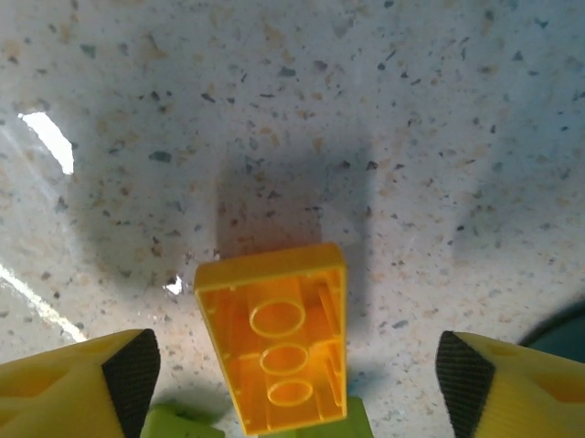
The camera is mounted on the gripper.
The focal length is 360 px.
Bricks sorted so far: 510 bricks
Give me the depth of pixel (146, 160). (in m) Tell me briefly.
Maybe 0.079 meters.
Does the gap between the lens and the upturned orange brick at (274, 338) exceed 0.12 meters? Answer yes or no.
No
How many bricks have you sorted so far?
I have sorted 510 bricks so far.
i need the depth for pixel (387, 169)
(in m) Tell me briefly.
0.088 meters from the camera.
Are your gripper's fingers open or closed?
Open, with a gap between them
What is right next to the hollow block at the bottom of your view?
Green pieces are right next to it, at the bottom edge of the view.
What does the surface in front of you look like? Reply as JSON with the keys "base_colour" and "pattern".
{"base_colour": "light grey", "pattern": "speckled"}
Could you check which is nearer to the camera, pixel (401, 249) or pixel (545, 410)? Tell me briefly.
Pixel (545, 410) is in front.
